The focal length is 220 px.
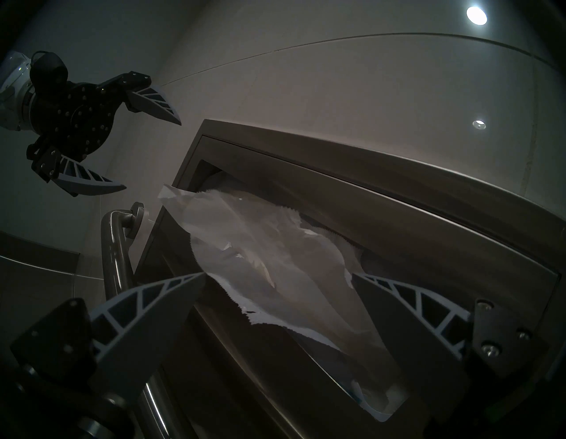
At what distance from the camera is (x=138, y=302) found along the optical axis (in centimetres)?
7.0

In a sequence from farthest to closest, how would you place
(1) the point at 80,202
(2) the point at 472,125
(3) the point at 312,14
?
1. (1) the point at 80,202
2. (3) the point at 312,14
3. (2) the point at 472,125

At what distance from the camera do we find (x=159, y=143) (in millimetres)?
494

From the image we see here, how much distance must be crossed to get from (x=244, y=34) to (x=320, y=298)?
1.543 feet

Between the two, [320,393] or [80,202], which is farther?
[80,202]

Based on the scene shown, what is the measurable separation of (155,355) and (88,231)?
1395 millimetres

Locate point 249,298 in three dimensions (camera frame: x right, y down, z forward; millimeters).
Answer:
(-20, 53, 141)

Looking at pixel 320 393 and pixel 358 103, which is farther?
pixel 358 103

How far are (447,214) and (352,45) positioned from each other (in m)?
0.185

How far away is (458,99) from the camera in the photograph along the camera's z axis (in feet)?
0.377

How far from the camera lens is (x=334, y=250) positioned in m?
0.144

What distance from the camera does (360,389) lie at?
0.365 ft

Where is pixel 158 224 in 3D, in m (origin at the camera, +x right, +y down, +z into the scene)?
(-0.195, 0.010, 0.336)

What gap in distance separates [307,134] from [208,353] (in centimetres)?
22.4

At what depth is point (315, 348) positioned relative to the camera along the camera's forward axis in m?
0.133

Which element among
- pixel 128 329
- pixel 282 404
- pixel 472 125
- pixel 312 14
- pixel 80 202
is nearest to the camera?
pixel 128 329

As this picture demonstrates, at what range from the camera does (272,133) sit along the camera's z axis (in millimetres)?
213

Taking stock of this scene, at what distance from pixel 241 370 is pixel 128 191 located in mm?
616

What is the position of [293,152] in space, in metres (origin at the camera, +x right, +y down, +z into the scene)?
(0.012, -0.057, 0.187)

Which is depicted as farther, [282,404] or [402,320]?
[282,404]

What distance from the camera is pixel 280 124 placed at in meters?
0.220

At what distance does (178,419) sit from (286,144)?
0.239 metres

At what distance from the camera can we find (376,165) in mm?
136
